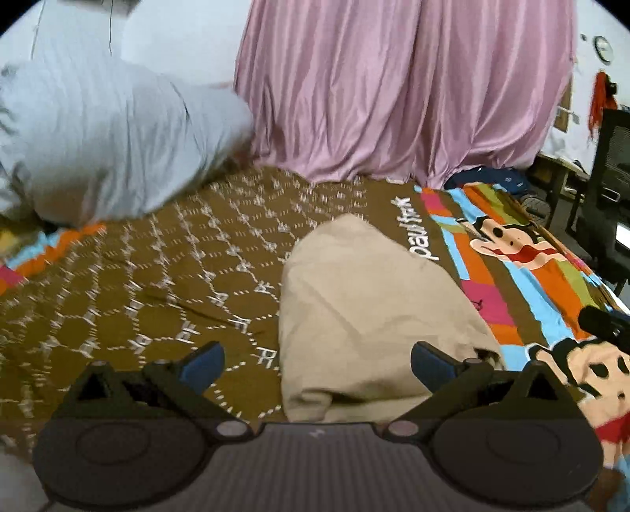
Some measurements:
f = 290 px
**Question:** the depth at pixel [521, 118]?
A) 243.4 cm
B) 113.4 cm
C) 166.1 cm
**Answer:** B

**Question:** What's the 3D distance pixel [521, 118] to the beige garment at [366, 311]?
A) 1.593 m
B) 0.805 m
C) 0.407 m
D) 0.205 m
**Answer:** A

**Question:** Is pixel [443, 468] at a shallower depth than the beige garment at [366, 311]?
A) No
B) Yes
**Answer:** B

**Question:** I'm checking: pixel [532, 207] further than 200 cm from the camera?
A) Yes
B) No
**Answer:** B

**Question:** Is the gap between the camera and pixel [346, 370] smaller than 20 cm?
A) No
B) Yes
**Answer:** A

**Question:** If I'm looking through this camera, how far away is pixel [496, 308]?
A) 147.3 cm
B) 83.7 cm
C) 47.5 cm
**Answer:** C

